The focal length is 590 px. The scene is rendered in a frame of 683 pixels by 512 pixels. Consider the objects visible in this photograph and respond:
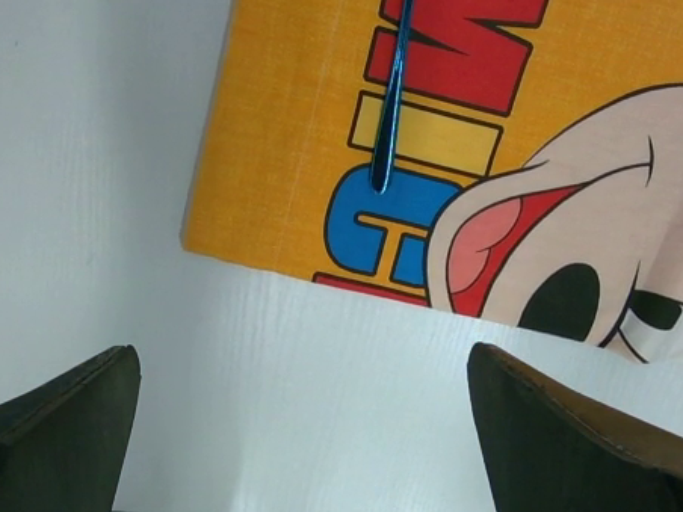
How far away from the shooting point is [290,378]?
33.2 centimetres

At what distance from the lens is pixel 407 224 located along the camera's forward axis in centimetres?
31.1

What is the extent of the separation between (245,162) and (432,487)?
22.9 centimetres

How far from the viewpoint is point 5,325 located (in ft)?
1.002

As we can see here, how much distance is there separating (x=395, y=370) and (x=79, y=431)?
0.246m

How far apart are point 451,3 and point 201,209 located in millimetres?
153

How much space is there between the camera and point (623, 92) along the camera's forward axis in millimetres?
302

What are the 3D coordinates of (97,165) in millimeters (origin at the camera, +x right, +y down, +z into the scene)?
(-121, -45, 286)

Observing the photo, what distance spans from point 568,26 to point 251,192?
0.169 meters

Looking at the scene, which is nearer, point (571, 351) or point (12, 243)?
point (12, 243)

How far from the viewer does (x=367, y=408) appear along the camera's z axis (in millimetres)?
343

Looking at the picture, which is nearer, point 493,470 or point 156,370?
point 493,470

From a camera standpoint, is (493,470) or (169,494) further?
(169,494)

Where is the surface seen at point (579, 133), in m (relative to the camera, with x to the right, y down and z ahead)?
(0.118, -0.061, 0.305)

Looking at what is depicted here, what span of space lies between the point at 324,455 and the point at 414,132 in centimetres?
19.4

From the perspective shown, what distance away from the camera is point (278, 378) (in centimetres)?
33.1

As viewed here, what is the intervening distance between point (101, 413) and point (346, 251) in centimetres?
20.3

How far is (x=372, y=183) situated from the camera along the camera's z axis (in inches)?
11.91

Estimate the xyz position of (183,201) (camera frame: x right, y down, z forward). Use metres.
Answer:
(-0.080, -0.027, 0.296)

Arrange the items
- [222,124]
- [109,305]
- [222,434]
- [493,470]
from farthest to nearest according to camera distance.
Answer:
[222,434]
[109,305]
[222,124]
[493,470]

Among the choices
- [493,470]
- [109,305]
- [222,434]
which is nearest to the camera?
[493,470]

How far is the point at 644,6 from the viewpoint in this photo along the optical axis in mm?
288

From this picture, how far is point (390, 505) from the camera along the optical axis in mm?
367
